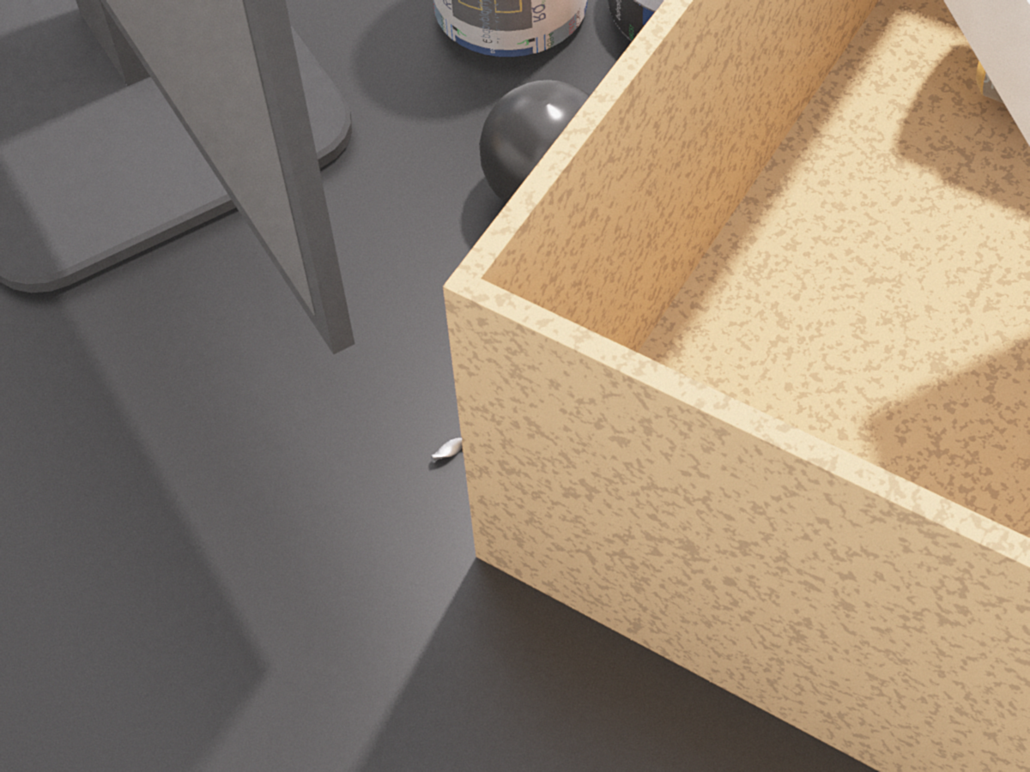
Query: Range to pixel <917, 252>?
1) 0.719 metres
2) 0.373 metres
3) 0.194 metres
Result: 1
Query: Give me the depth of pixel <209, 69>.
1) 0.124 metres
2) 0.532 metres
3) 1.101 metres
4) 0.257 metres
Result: 2
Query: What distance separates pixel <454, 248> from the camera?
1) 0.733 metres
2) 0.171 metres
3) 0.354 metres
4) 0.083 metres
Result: 1
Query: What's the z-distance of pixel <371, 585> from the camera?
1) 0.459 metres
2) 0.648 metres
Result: 2
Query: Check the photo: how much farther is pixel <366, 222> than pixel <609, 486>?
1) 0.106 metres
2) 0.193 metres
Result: 2
